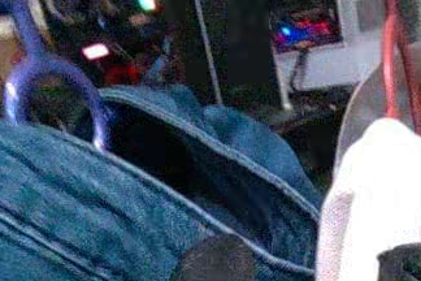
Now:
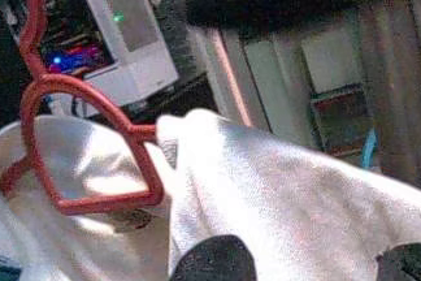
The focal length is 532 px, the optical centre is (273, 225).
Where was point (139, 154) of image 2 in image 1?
moved
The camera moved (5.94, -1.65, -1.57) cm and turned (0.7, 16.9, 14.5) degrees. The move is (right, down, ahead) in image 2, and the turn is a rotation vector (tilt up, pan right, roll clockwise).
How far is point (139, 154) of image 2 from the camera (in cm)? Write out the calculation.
Same point in image 1: it moved, so can't triangulate
Depth ≈ 26.5 cm
